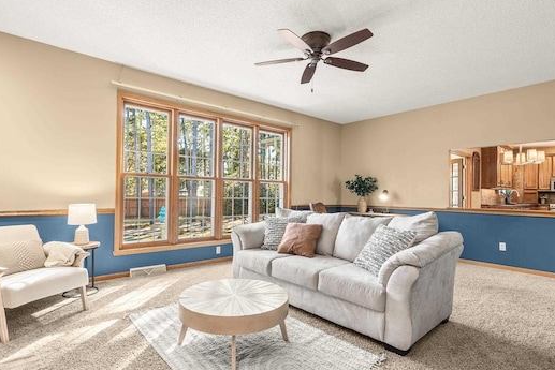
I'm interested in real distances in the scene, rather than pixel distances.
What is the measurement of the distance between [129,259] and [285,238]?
220cm

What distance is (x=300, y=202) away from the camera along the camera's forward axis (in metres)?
6.28

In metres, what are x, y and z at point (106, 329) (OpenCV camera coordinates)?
(-1.40, 1.19, 2.44)

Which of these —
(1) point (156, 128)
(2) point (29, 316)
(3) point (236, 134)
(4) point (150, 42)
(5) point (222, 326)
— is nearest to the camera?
(5) point (222, 326)

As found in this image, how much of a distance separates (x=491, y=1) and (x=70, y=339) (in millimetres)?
4320

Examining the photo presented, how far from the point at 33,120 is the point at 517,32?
514 centimetres

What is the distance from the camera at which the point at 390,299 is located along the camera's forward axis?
2.16 meters

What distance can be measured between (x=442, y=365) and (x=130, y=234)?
3821 mm

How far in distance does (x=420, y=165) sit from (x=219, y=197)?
3.76 metres

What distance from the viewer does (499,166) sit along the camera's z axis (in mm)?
6511

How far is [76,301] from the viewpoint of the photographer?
302 cm

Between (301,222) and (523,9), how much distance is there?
2838 mm

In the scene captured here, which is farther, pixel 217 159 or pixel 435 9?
pixel 217 159

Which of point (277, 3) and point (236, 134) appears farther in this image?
point (236, 134)

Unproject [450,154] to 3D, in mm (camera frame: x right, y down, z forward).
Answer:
(3048, -524, 5529)

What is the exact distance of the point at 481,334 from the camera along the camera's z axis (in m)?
2.50

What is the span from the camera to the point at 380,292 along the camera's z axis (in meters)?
2.20

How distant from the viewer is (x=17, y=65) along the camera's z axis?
3288 millimetres

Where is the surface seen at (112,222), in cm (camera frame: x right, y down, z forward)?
(-215, 49, 391)

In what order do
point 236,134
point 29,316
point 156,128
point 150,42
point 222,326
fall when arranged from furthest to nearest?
point 236,134 → point 156,128 → point 150,42 → point 29,316 → point 222,326

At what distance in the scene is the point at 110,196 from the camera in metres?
3.91

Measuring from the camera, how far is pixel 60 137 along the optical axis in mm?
3550

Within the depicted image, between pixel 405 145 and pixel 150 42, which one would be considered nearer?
pixel 150 42
